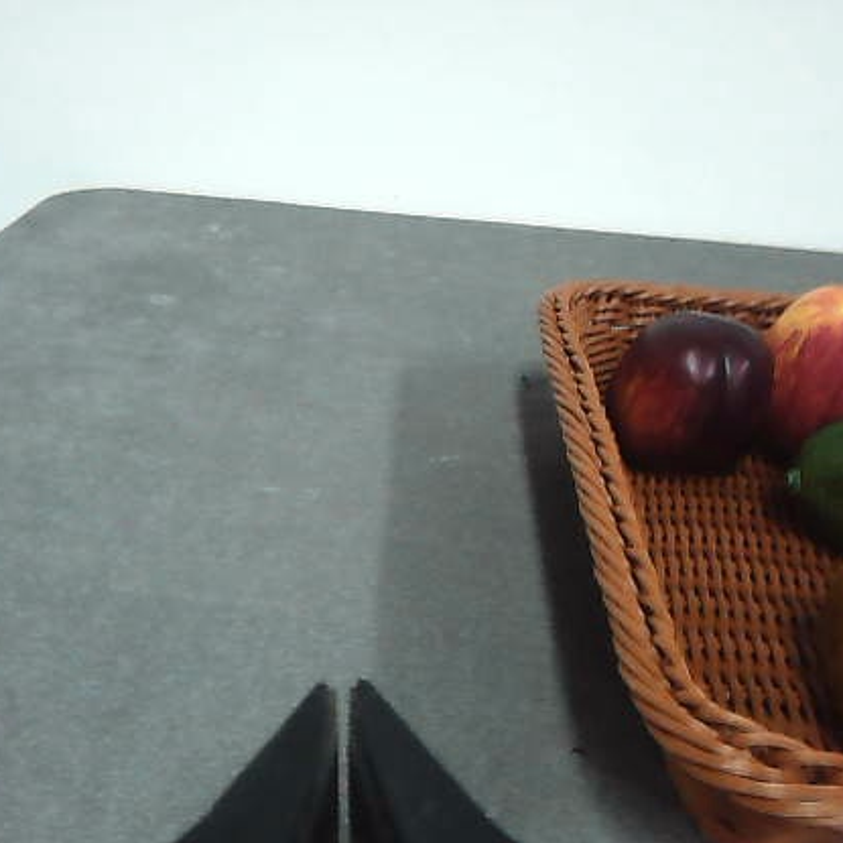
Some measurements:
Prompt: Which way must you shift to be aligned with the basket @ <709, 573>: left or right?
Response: Right.

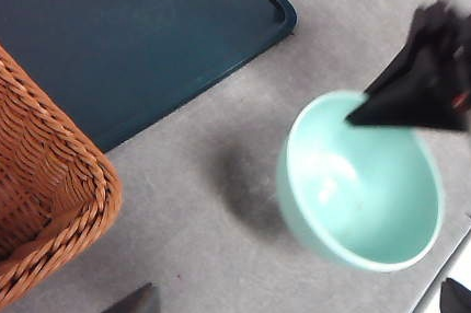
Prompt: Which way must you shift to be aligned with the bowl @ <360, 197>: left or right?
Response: Right.

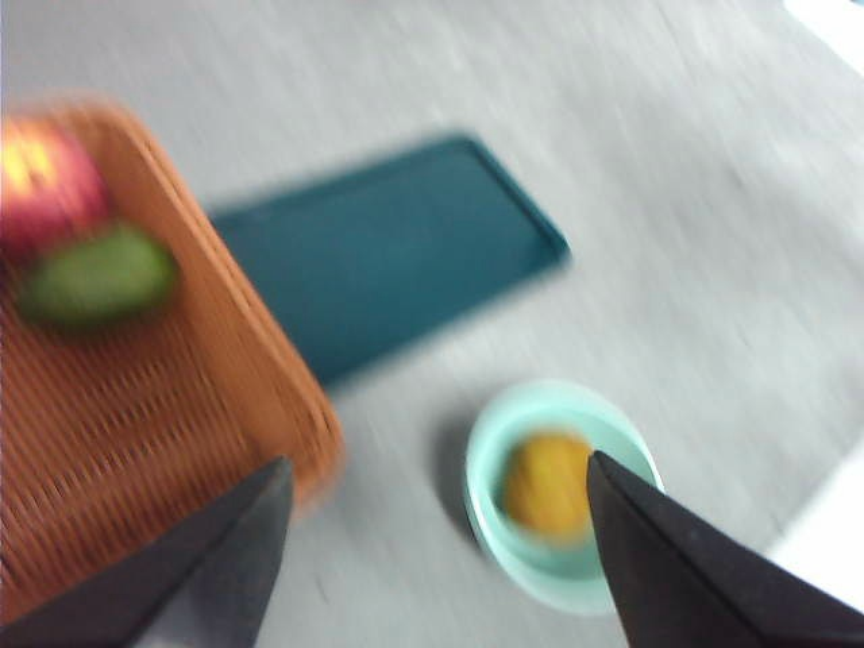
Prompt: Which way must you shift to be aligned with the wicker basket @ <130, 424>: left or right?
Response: Left.

